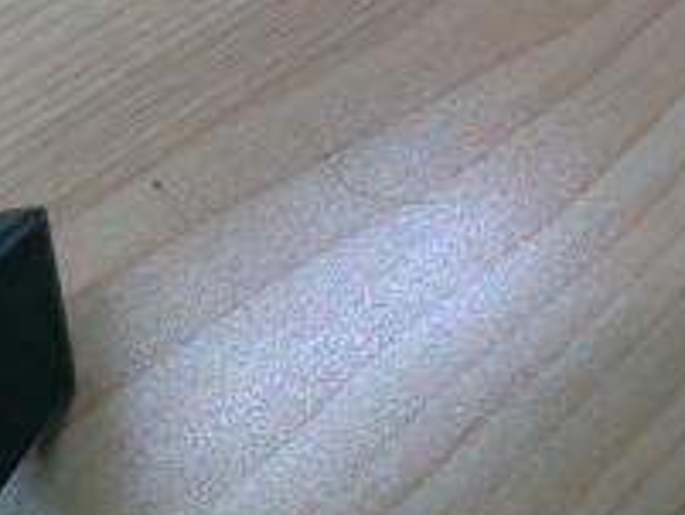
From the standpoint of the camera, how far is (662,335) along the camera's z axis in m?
0.096

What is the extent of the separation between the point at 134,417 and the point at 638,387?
0.065m

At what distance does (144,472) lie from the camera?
9.2cm

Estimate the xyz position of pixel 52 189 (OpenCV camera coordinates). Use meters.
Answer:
(-0.041, -0.010, 0.108)

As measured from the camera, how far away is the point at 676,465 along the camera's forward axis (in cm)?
9.0

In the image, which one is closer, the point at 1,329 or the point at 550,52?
the point at 1,329

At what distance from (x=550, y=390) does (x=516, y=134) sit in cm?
3.8

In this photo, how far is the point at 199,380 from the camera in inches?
3.80

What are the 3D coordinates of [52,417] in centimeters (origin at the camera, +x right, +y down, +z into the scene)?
(-3.6, 2.0, 9.5)

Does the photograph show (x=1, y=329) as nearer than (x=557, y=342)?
Yes

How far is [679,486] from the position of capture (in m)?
0.089

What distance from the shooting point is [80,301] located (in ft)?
0.332

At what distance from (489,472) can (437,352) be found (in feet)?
0.054

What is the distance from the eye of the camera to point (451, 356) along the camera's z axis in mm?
96

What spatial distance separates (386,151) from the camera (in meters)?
0.108

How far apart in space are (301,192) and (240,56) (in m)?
0.026

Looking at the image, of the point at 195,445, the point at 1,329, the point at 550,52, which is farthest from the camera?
the point at 550,52

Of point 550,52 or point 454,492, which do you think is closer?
point 454,492

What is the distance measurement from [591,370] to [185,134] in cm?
6.6

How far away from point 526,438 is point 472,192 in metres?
0.035

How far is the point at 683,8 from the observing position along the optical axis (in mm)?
117

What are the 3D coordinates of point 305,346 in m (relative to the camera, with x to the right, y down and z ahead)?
(-0.005, 0.012, 0.098)

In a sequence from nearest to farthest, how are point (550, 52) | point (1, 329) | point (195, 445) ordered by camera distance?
point (1, 329)
point (195, 445)
point (550, 52)
